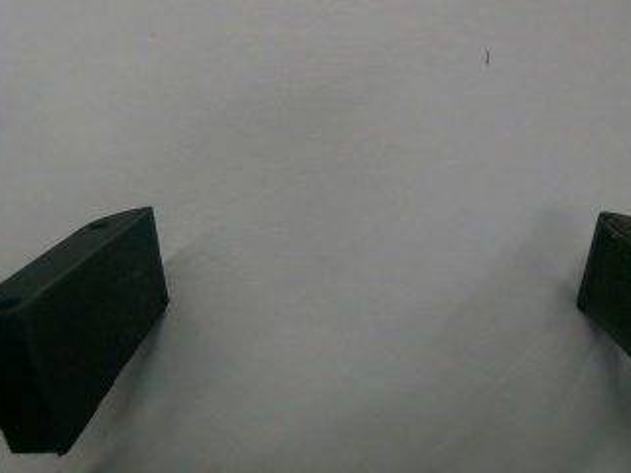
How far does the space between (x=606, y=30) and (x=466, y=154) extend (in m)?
0.069

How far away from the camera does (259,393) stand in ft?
0.295

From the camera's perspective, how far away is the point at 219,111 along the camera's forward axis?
4.71 inches

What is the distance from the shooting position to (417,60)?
0.125 meters

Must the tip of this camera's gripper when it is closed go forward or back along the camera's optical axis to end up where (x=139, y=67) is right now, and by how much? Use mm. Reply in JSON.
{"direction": "forward", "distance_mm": 20}

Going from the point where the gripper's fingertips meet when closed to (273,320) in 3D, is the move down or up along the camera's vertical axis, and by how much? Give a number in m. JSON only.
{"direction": "down", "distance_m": 0.023}

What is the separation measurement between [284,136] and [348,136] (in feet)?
0.055

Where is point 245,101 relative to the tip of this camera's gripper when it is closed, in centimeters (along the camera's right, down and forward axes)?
(-3.2, -3.3, 1.4)

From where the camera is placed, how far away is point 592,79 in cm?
12.1

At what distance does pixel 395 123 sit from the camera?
0.116 meters

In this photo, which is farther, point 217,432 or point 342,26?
point 342,26

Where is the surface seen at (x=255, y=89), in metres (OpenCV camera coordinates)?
(-0.017, -0.042, 0.122)

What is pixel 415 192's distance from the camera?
0.353ft

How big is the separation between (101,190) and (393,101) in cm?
8.0

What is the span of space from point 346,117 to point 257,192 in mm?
33

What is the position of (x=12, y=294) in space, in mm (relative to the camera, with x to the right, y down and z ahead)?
(-40, 8, 59)

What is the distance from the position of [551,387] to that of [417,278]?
36 millimetres

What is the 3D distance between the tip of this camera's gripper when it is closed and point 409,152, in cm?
2.2

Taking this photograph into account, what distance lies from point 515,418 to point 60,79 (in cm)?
14.6

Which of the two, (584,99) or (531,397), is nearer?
(531,397)

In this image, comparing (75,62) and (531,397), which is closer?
(531,397)

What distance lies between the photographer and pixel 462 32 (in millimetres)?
129

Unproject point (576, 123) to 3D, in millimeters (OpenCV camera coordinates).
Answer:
(74, -32, 115)

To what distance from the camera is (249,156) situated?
0.113 m

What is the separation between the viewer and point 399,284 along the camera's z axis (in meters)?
0.098
